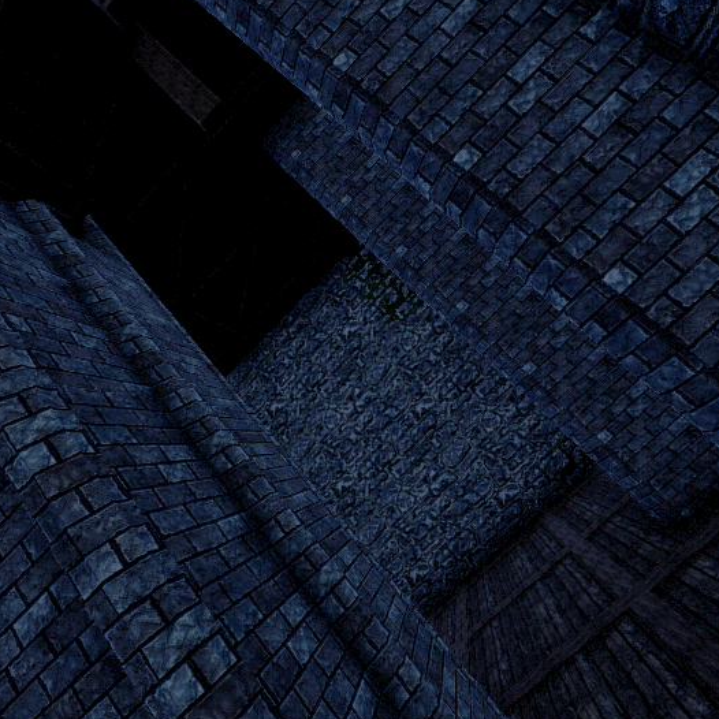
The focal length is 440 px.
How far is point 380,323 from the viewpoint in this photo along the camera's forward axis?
14298 millimetres

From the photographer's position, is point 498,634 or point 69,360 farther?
point 498,634

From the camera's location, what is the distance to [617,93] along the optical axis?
3.49 meters

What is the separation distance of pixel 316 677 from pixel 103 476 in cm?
182

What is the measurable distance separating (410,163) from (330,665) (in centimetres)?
396

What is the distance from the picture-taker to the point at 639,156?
3367mm

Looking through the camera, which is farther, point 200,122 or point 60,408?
point 200,122

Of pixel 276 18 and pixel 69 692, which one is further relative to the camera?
pixel 276 18

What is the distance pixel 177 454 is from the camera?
11.1 ft

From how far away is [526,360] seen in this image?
719 centimetres

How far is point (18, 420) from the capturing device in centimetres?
253

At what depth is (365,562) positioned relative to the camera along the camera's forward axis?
472 cm

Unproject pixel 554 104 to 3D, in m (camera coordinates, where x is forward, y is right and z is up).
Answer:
(3.58, 1.50, 1.96)

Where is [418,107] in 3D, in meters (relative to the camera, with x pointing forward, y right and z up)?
(3.83, 0.49, 2.09)

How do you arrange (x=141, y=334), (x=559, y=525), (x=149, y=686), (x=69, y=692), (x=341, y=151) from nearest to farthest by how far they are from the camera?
(x=149, y=686), (x=69, y=692), (x=141, y=334), (x=341, y=151), (x=559, y=525)

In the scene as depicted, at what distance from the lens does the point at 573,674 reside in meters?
5.19

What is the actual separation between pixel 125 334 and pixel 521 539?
10838mm

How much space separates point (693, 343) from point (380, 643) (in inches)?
123

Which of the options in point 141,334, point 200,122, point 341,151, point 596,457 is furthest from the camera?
point 341,151

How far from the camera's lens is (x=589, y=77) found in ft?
11.7

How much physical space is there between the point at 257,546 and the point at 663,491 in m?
6.14

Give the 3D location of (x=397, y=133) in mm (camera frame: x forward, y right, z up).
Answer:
(3904, 317, 1923)

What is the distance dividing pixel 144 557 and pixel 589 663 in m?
5.52
